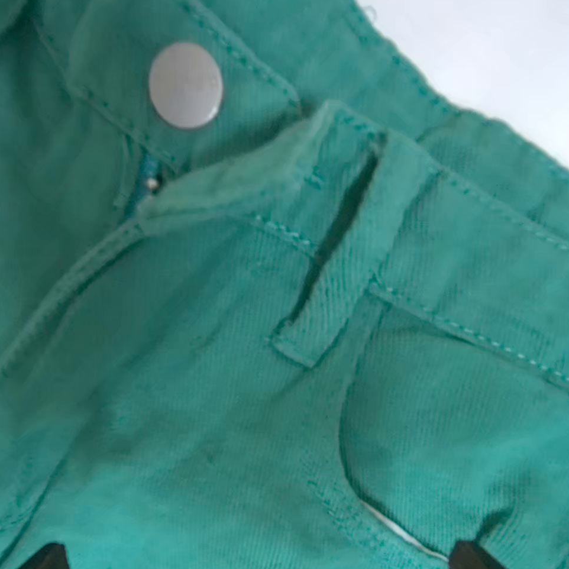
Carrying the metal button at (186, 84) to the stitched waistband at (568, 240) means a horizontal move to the right in the frame.
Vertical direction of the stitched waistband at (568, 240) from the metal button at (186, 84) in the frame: down
